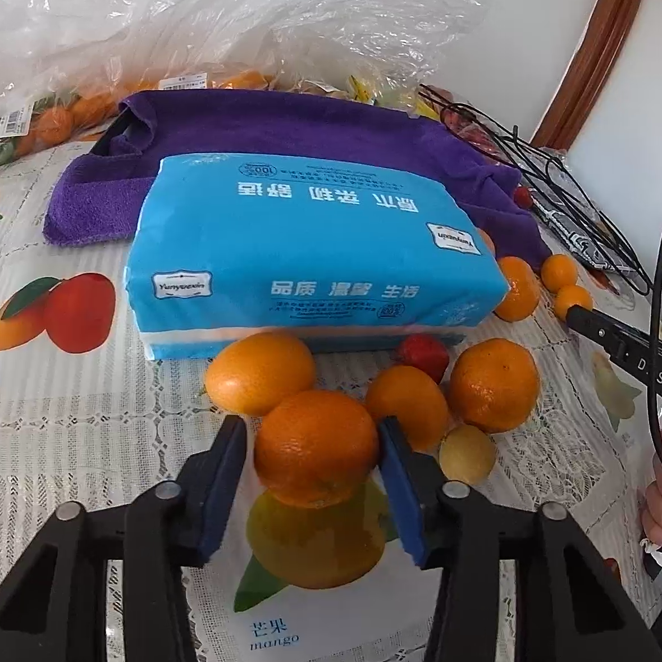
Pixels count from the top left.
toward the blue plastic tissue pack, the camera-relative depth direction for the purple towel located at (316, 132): closer
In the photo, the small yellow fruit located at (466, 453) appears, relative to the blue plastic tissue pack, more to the right.
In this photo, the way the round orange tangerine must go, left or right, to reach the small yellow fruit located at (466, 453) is right.
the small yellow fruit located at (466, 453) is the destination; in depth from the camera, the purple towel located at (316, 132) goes closer
